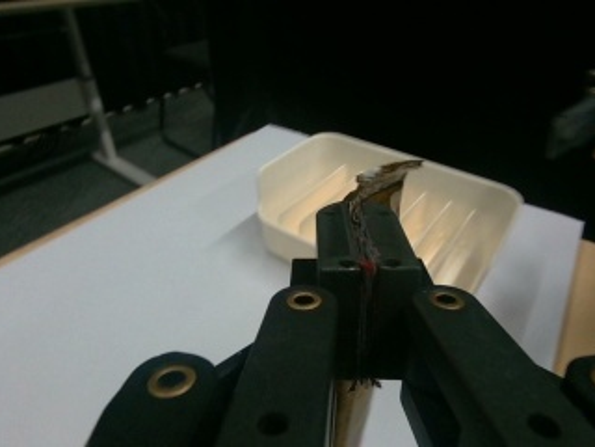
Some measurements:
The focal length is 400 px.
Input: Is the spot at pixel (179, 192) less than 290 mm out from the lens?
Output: No.
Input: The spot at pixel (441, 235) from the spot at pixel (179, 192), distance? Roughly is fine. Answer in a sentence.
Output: I'd say 336 mm.
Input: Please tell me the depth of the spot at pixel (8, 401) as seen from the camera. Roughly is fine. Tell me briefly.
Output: About 307 mm.
